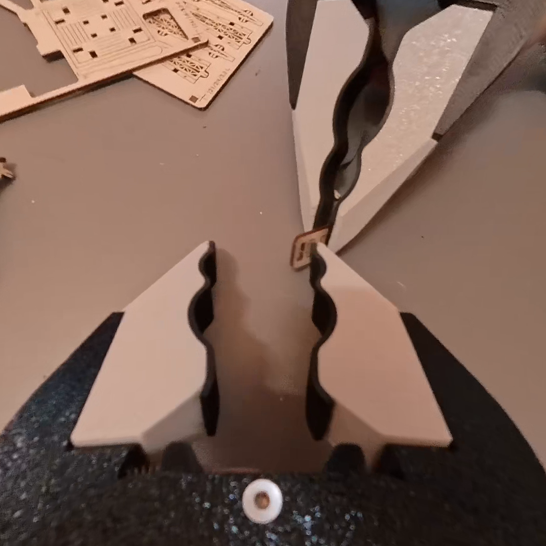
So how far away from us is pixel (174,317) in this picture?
Measured from the camera, pixel (174,317) is 9.1 cm away.
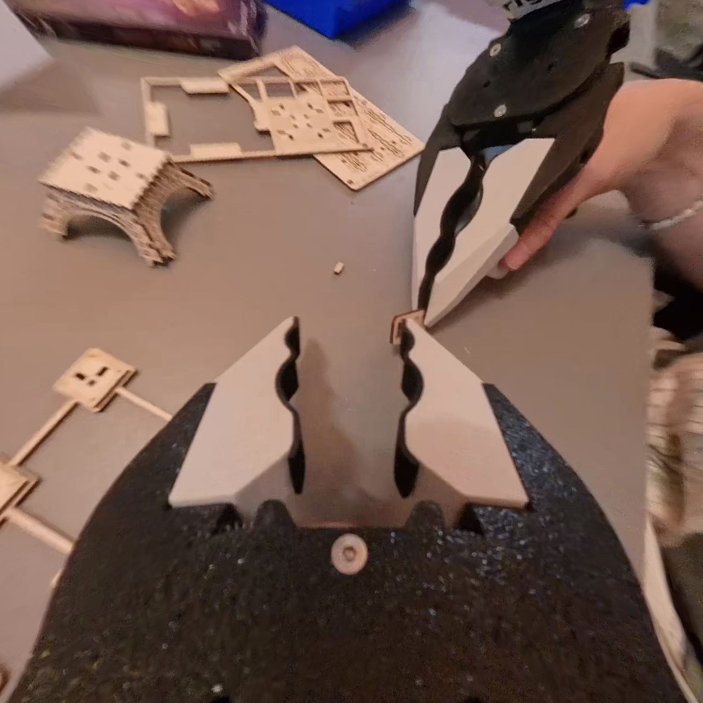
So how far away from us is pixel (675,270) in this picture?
Measured from the camera, pixel (675,270) is 25.7 cm away.
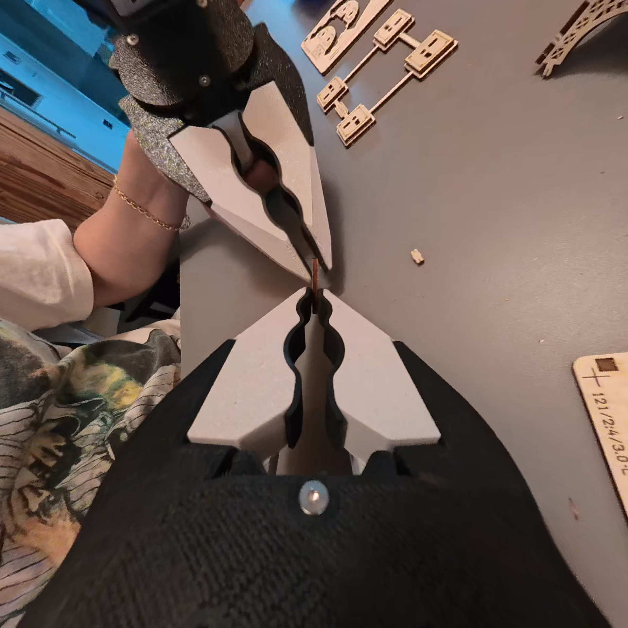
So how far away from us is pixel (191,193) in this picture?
Measured from the camera, pixel (191,193) is 13.7 cm away.
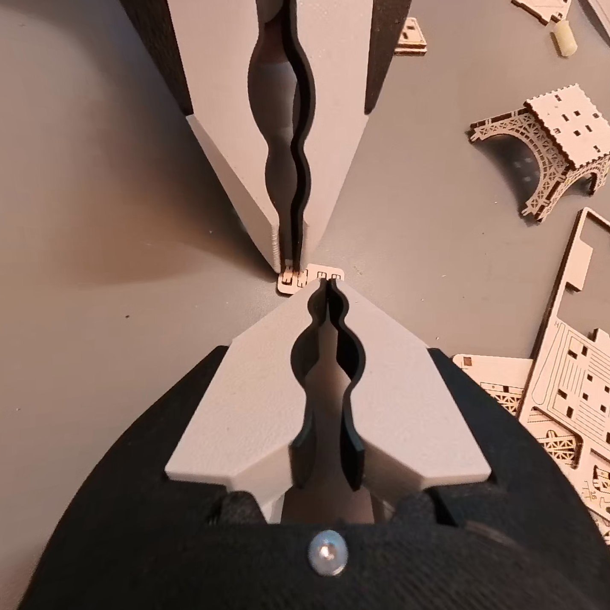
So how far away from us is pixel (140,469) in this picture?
Measured from the camera, pixel (140,469) is 6.6 cm away.
